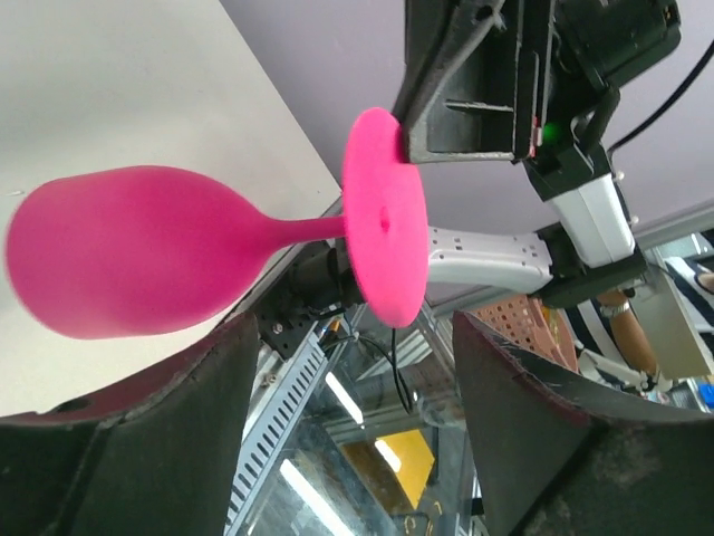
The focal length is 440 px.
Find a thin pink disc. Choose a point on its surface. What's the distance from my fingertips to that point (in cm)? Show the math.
Where the fingertips would meet: pixel (353, 323), depth: about 14.9 cm
Thin pink disc: pixel (383, 192), depth: about 14.0 cm
Forward = object depth - fingertip depth = 14.0 - 14.9 = -0.9 cm
Right of the fingertips: about 1.0 cm
Down from the fingertips: about -4.3 cm
Straight-line distance = sqrt(forward^2 + right^2 + down^2) = sqrt((-0.9)^2 + 1.0^2 + (-4.3)^2) = 4.5 cm
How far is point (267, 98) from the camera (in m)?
0.655
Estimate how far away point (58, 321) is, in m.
0.189
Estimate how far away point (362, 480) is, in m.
0.504
